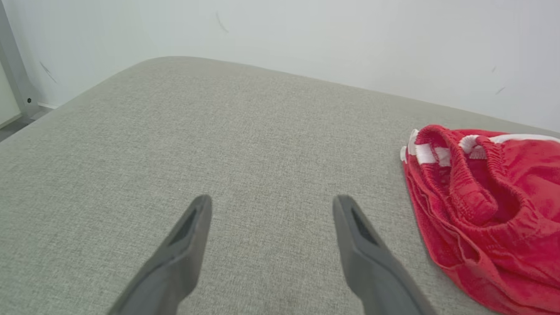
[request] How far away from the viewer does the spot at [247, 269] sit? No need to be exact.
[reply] It's roughly 19 centimetres from the lens.
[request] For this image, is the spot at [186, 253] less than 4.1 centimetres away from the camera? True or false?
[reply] False.
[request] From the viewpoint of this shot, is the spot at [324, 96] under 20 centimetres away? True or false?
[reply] False.
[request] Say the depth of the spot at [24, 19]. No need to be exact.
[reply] Roughly 65 centimetres.
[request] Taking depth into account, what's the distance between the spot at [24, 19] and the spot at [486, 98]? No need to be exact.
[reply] Estimated: 99 centimetres.
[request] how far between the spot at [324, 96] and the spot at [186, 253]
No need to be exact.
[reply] They're about 33 centimetres apart.
